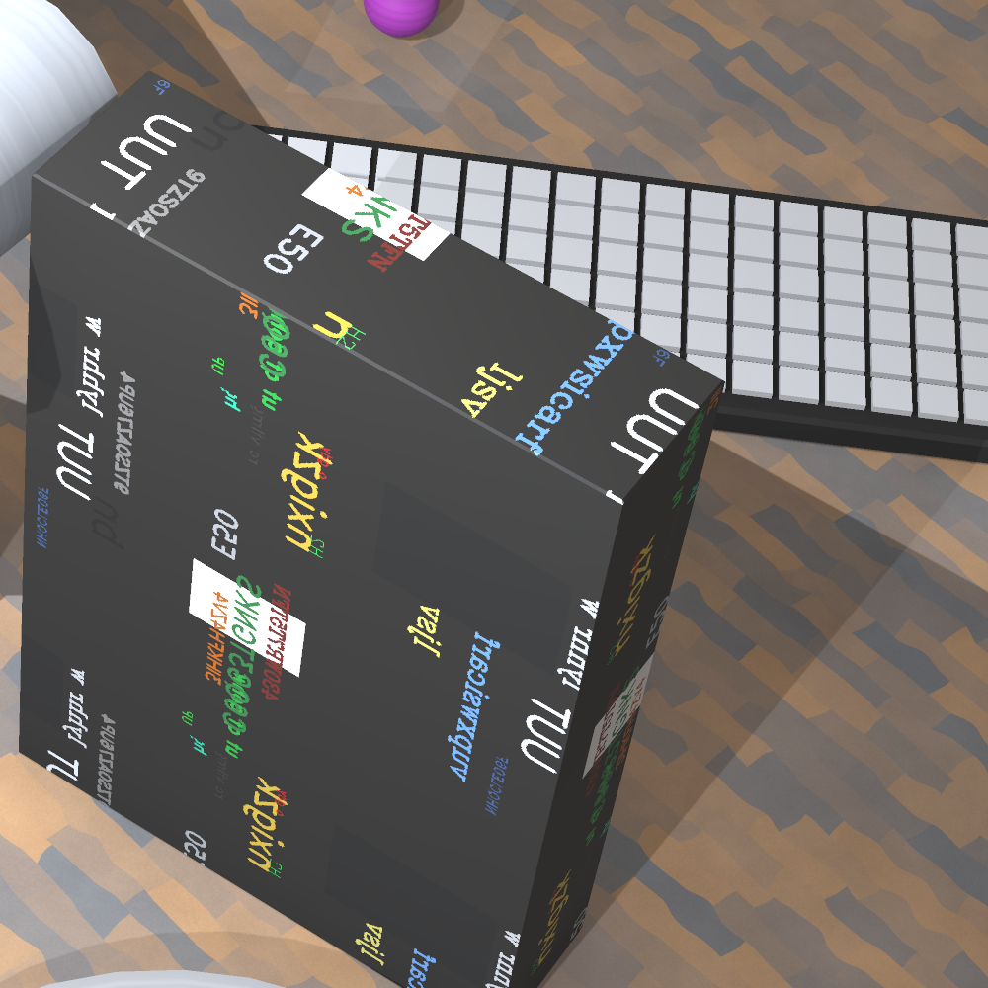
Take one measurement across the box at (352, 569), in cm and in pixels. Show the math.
True size ≈ 22.1 cm
Endpoints: (27, 394), (634, 722)
Apparent size = √((634 − 27)² + (722 − 394)²) = 690 px
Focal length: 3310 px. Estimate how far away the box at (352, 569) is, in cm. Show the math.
Distance from the camera = focal length × true size ÷ apparent size = 3310 × 22.1 ÷ 690 = 106.0 cm
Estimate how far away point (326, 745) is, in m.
1.075
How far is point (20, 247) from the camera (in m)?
1.351
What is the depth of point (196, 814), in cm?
114.9
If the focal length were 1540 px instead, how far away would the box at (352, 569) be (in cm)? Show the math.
Distance from the camera = focal length × true size ÷ apparent size = 1540 × 22.1 ÷ 690 = 49.3 cm
